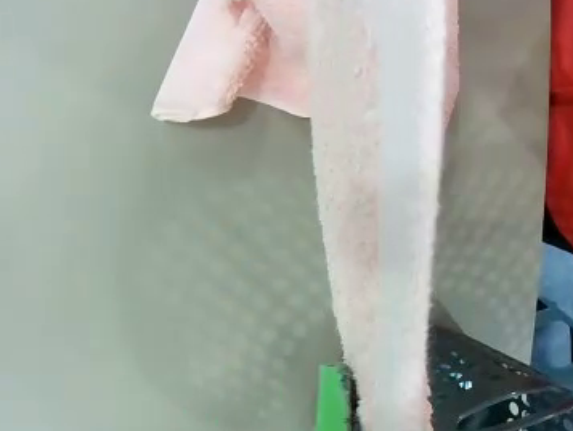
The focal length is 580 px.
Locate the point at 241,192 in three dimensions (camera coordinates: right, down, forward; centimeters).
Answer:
(-3.9, -2.0, 50.1)

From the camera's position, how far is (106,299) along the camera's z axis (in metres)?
0.50

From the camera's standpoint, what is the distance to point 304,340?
534 millimetres

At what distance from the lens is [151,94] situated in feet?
1.55

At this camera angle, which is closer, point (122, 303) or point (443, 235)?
point (122, 303)

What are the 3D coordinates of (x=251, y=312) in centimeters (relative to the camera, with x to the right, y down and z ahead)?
(-3.3, 8.8, 52.1)

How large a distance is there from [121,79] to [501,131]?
14.00 inches

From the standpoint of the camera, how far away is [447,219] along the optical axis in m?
0.54

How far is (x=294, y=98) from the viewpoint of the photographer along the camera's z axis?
48.9cm

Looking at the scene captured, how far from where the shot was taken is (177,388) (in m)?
0.52

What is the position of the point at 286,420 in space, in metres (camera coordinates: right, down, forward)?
(-0.002, 0.201, 0.546)

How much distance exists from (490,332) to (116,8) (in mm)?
479

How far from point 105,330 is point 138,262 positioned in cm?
7.1

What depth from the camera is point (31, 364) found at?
492mm

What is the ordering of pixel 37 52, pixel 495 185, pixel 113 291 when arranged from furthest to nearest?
pixel 495 185
pixel 113 291
pixel 37 52

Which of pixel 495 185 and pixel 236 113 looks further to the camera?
pixel 495 185

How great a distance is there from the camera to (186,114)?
0.44 meters

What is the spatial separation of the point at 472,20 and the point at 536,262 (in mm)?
259

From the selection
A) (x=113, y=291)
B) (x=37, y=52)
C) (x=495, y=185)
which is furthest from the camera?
(x=495, y=185)

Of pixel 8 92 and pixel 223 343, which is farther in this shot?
pixel 223 343

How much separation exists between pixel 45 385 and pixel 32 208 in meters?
0.17

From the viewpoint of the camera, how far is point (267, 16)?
0.43 m

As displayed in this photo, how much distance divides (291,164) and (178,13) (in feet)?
0.54
